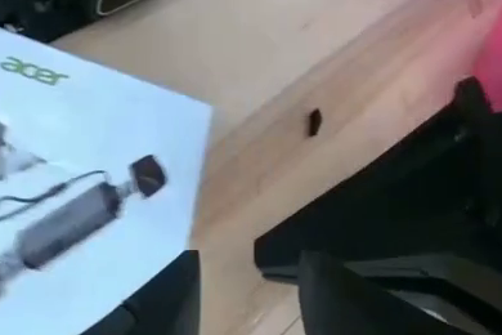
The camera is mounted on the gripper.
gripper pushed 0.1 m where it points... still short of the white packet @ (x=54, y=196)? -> No.
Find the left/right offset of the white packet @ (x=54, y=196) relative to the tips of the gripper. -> Something like 66 mm to the left.
